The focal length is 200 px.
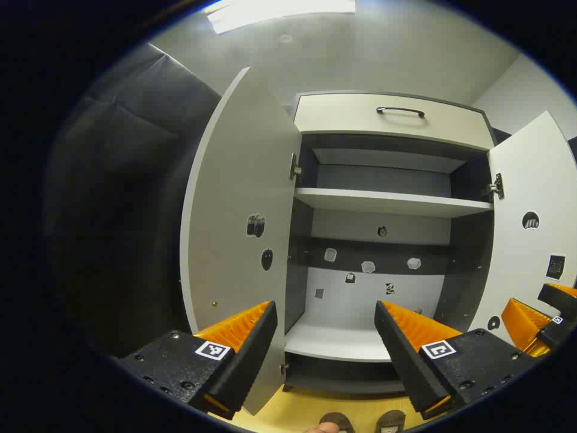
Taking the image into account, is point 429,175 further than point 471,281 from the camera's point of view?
Yes

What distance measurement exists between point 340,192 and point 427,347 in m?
0.393

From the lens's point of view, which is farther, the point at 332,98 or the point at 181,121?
the point at 181,121

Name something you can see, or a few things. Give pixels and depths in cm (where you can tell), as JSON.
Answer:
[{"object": "yellowish wooden floor", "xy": [302, 409]}, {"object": "single dark bar handle", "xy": [401, 110], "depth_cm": 35.8}]

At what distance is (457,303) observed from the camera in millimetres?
344

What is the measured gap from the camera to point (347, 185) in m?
0.659

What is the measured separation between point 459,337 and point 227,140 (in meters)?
0.295

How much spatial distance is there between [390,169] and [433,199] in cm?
31.5

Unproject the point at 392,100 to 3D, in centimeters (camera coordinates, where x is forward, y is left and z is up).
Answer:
(37.1, -25.6, 35.9)

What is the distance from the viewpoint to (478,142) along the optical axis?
0.883ft

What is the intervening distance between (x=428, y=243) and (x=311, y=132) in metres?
0.545

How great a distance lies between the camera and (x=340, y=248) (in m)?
0.643

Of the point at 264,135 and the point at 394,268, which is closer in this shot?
the point at 264,135

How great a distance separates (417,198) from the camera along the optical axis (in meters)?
0.351

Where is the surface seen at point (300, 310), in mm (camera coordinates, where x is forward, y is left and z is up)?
(621, -30, -383)

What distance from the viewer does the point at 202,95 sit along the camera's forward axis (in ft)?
2.170

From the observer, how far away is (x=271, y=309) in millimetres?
140

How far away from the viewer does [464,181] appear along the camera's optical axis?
1.325 feet
